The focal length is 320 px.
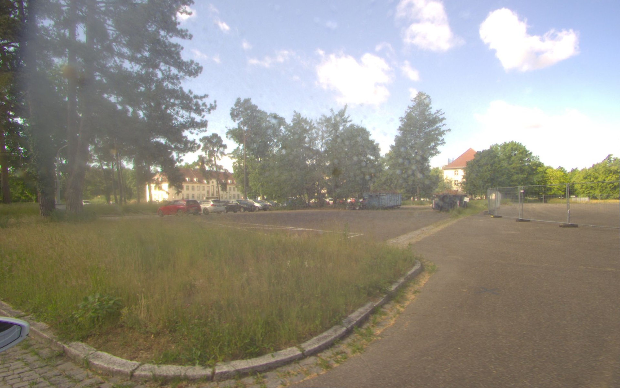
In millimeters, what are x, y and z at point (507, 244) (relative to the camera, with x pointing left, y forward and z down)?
(-6241, 10021, 1363)

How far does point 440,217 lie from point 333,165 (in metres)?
12.8

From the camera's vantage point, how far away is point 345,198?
1332 inches

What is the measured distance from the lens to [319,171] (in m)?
30.1

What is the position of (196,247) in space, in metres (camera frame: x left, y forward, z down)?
(2.28, 6.37, 0.91)

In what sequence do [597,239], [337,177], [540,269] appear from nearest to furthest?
1. [540,269]
2. [597,239]
3. [337,177]

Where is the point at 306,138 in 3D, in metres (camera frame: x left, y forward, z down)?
(0.42, 36.62, -6.82)

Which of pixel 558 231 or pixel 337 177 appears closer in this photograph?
pixel 558 231

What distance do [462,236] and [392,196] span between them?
22821 mm

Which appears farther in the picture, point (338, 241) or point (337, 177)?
point (337, 177)

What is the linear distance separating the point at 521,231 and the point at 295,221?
10672 millimetres

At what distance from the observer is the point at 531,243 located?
1028 centimetres

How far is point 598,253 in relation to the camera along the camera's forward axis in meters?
8.39

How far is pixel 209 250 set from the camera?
6421 mm

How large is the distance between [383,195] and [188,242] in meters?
28.3

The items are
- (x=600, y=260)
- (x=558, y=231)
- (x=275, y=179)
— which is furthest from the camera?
(x=275, y=179)

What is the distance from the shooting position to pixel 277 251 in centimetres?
634

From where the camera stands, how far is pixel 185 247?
6.29 m

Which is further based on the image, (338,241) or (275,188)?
(275,188)

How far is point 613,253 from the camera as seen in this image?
841 centimetres

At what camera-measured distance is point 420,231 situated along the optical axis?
14.7m

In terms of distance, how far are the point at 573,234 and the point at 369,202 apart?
845 inches

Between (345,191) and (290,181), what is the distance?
243 inches
